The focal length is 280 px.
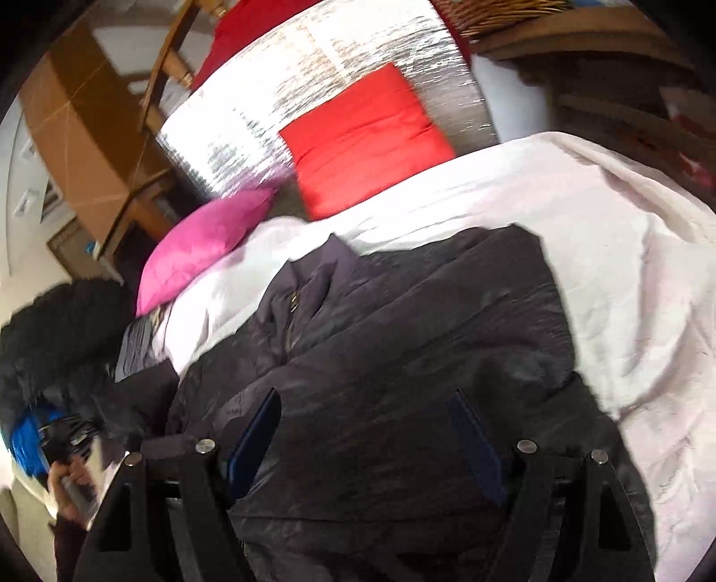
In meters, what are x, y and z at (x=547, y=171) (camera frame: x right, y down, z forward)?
(0.257, -0.201, 0.282)

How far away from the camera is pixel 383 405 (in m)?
0.182

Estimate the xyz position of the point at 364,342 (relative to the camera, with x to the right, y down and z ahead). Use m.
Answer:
(0.001, 0.023, 0.226)

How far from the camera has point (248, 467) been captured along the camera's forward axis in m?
0.074

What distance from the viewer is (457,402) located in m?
0.105

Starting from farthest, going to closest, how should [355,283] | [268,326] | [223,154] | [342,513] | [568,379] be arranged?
[223,154]
[268,326]
[355,283]
[342,513]
[568,379]

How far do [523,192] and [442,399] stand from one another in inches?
11.10

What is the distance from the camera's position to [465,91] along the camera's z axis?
54.7cm

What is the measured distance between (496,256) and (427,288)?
0.060 metres

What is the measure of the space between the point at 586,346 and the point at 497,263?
0.282ft

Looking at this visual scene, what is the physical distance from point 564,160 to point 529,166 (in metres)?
0.062

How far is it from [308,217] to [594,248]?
2.107ft

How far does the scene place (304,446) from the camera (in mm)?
190

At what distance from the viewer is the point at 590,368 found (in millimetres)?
127

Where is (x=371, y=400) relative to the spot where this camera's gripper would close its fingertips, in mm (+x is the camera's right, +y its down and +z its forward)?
(5, 25, 61)

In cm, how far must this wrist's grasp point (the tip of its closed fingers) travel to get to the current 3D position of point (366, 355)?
8.8

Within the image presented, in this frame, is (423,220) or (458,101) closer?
(423,220)

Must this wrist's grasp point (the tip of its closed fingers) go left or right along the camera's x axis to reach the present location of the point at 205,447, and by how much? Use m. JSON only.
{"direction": "left", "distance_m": 0.051}

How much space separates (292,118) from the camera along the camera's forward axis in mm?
660

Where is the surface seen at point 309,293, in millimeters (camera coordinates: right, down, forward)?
(-66, -26, 332)

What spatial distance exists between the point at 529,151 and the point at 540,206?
208mm

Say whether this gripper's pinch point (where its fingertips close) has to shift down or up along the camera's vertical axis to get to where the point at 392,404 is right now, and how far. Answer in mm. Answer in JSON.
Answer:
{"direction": "down", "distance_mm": 24}

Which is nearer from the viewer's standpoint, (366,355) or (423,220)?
(366,355)

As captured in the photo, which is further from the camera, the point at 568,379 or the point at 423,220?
the point at 423,220

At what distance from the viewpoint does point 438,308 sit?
197mm

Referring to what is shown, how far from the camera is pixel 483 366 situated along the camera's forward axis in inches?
5.70

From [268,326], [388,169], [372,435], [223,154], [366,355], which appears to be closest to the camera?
[372,435]
